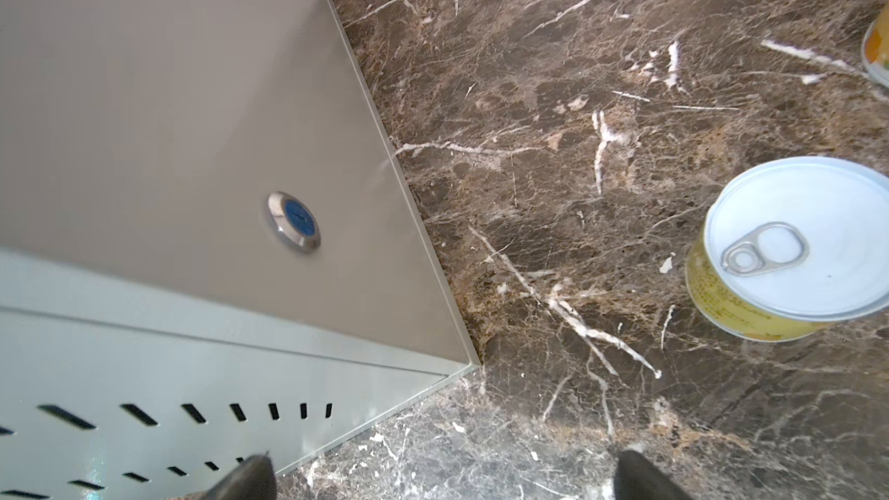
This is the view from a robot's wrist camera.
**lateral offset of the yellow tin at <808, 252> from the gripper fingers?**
16.8cm to the right

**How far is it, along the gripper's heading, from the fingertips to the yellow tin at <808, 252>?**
8.4cm

